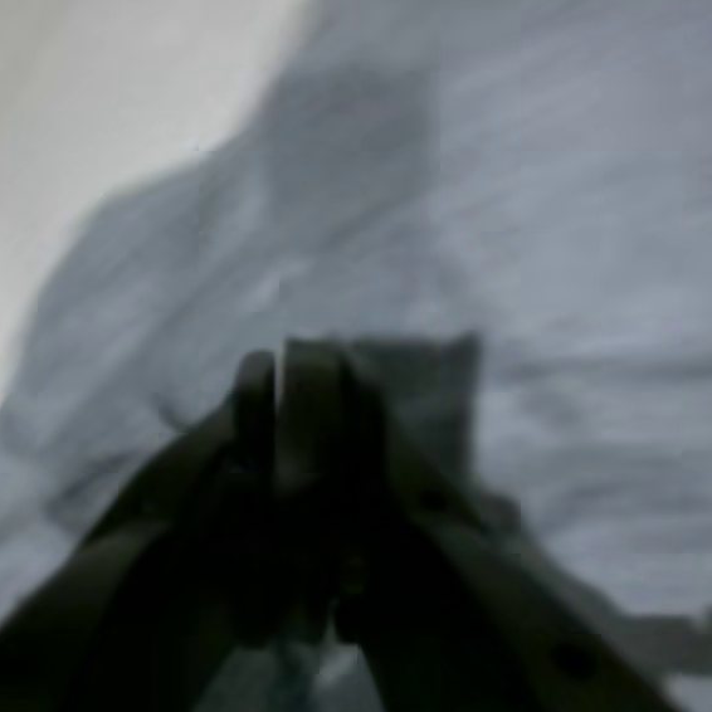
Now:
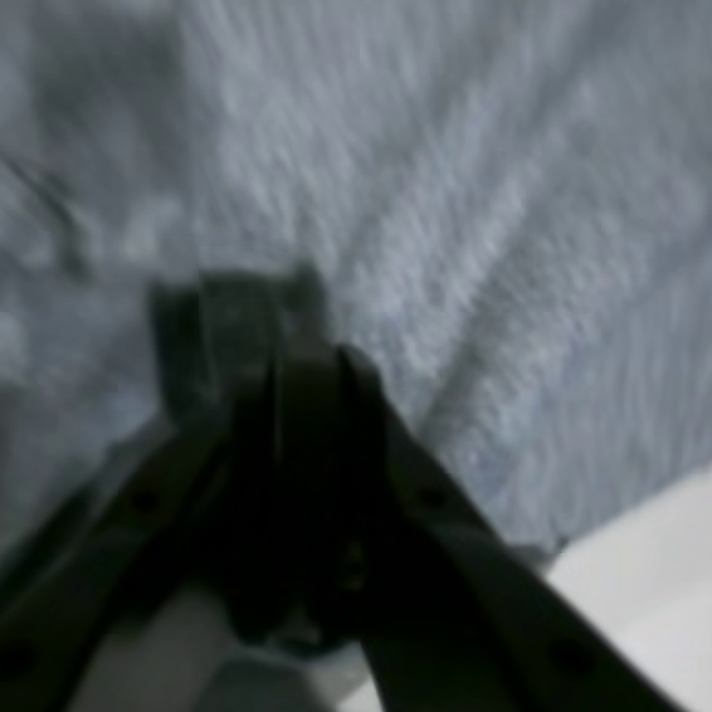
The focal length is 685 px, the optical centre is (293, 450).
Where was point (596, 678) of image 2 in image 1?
on the gripper
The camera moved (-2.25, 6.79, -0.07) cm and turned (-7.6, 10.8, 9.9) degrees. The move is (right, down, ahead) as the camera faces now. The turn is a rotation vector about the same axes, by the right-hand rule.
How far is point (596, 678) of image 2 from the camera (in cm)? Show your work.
Match in image 1: it moves with the camera, so can't triangulate
Depth ≈ 6.1 cm
